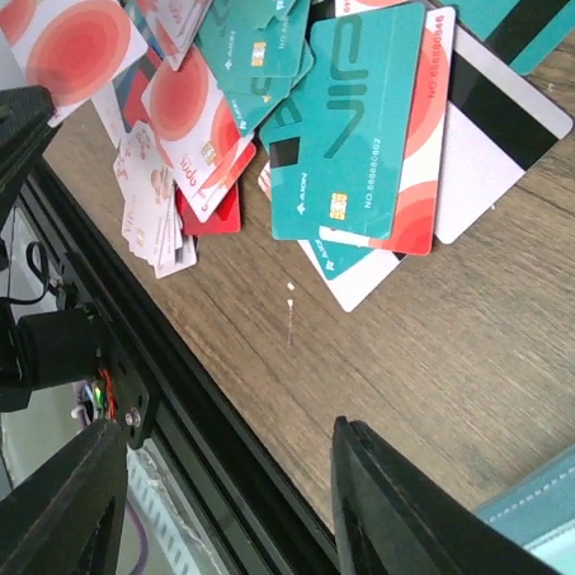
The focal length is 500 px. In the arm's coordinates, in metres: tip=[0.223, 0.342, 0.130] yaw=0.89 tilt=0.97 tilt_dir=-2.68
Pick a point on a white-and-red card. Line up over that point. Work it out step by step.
White-and-red card: pixel (72, 38)
Going straight down, the gripper lands at: (509, 356)
Error right in the image ≈ -0.134 m
Error up in the image ≈ 0.121 m
Image right, in the arm's axes = (cos(yaw), sin(yaw)) = (cos(0.89), sin(0.89)) = (0.629, 0.777)
Image up, in the arm's axes = (-sin(yaw), cos(yaw)) = (-0.777, 0.629)
Move = error right × image right + error up × image up = -0.134 × (0.629, 0.777) + 0.121 × (-0.777, 0.629) = (-0.178, -0.028) m
New position = tip + move = (0.223, 0.342) + (-0.178, -0.028) = (0.045, 0.314) m
Length of the move = √((-0.178)² + (-0.028)²) = 0.180 m
Lined up before moving (within 0.02 m)? 0.180 ≥ 0.02, so no
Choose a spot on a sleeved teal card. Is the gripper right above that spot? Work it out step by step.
Sleeved teal card: pixel (334, 136)
Going straight down, the gripper lands at: (509, 356)
Error right in the image ≈ -0.070 m
Error up in the image ≈ 0.081 m
Image right, in the arm's axes = (cos(yaw), sin(yaw)) = (cos(0.89), sin(0.89)) = (0.629, 0.777)
Image up, in the arm's axes = (-sin(yaw), cos(yaw)) = (-0.777, 0.629)
Move = error right × image right + error up × image up = -0.070 × (0.629, 0.777) + 0.081 × (-0.777, 0.629) = (-0.107, -0.003) m
New position = tip + move = (0.223, 0.342) + (-0.107, -0.003) = (0.116, 0.339) m
Length of the move = √((-0.107)² + (-0.003)²) = 0.107 m
Lined up (within 0.02 m)? 0.107 ≥ 0.02, so no
